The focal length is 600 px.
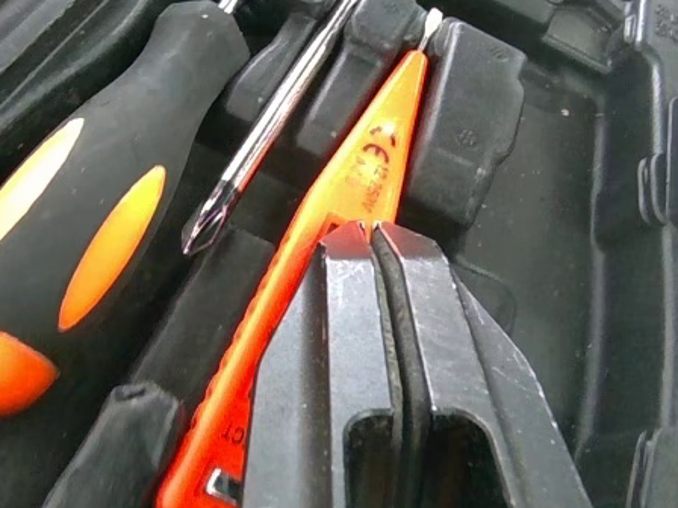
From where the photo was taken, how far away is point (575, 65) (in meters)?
0.162

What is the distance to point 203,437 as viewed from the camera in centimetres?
8.7

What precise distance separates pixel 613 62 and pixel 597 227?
5.1 centimetres

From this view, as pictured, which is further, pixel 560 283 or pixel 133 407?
pixel 560 283

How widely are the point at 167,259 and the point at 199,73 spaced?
1.42 inches

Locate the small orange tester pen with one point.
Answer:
(329,226)

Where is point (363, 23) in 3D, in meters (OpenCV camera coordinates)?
(0.005, -0.051, 0.128)

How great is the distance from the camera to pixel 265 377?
6.6cm

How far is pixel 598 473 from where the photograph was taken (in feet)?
0.355

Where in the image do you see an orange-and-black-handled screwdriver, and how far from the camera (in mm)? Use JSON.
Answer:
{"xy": [62, 241], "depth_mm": 88}

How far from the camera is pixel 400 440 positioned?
0.203ft

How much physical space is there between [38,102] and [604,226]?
122 millimetres

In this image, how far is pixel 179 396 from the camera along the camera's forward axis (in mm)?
93

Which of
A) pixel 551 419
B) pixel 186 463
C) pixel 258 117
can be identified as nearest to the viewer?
pixel 551 419

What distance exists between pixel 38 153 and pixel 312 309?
0.054 m

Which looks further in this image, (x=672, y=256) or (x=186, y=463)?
(x=672, y=256)

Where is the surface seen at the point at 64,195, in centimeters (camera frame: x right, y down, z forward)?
(-4.2, -0.9, 9.0)

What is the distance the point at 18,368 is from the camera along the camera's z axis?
83 millimetres

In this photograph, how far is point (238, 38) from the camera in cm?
11.9
